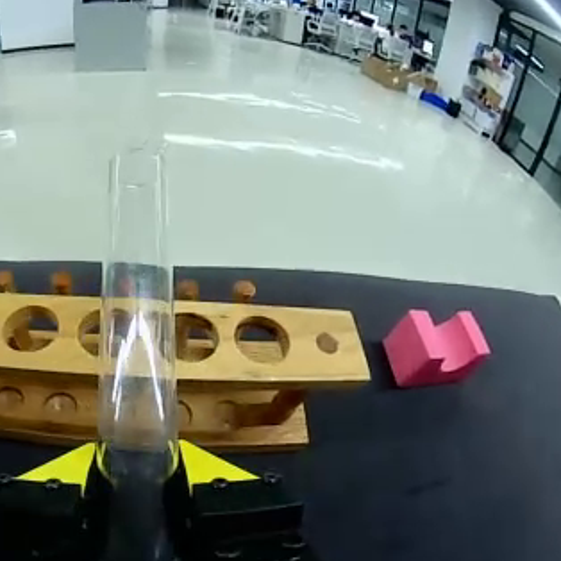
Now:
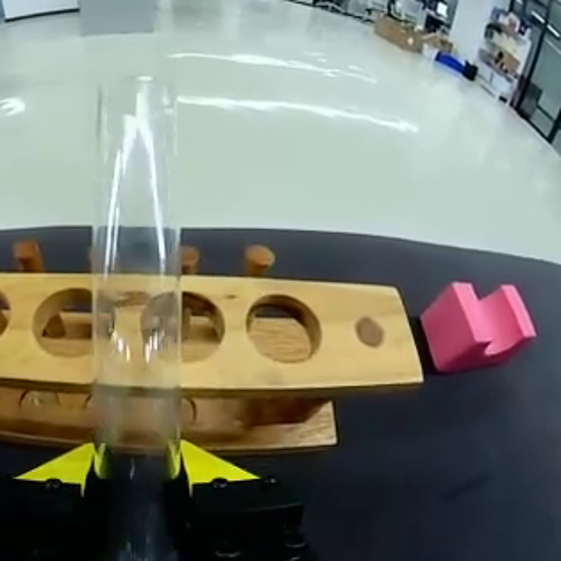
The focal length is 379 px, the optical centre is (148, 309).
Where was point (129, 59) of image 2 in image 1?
[121, 97]
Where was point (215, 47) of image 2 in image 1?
[204, 86]
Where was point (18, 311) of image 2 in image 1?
[65, 324]
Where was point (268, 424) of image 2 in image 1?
[252, 425]
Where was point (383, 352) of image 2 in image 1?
[336, 357]
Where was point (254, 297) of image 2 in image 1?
[240, 317]
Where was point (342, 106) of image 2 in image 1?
[326, 146]
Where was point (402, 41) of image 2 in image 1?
[388, 81]
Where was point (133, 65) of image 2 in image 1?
[124, 103]
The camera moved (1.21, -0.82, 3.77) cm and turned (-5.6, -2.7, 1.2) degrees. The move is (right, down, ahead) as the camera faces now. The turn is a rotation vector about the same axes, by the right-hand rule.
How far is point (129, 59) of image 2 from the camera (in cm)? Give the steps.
In image 1: (121, 97)
Lens distortion: too large to triangulate
Depth ~ 234.9 cm
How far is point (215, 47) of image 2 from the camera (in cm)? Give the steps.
In image 1: (204, 86)
Lens distortion: too large to triangulate
Depth ~ 254.2 cm
